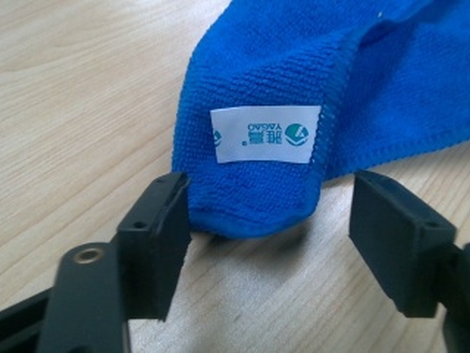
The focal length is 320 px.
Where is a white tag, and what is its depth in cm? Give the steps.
Pixel: (260, 133)
Endpoints: (213, 134), (315, 134)
Apparent size = 315 - 213 = 102 px
Physical size ≈ 3.8 cm
Distance = focal length × physical size / apparent size = 320 × 3.8 / 102 = 11.9 cm
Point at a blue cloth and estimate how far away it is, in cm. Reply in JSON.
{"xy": [422, 71], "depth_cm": 13.9}
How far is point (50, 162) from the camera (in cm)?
14.5
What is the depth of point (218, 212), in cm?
11.7
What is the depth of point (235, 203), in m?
0.118
